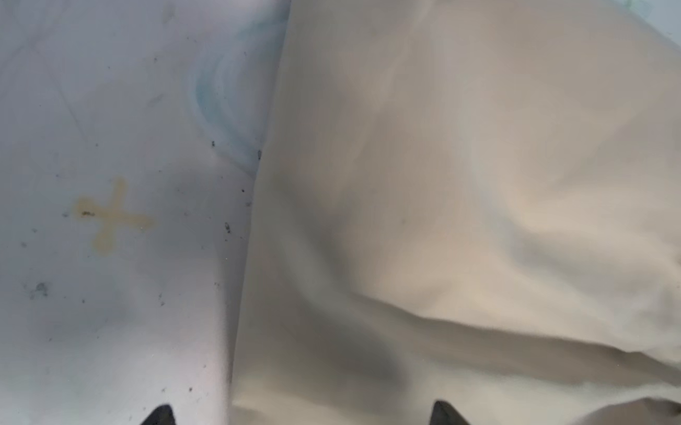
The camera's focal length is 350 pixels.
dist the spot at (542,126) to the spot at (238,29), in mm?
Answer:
Approx. 112 mm
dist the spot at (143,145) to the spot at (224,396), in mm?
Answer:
Approx. 91 mm
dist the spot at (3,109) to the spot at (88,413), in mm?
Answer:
Approx. 94 mm
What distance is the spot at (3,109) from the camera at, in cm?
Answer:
Approx. 9.6 cm
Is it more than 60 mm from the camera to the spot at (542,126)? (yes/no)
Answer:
Yes
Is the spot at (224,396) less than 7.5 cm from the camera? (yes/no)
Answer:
No
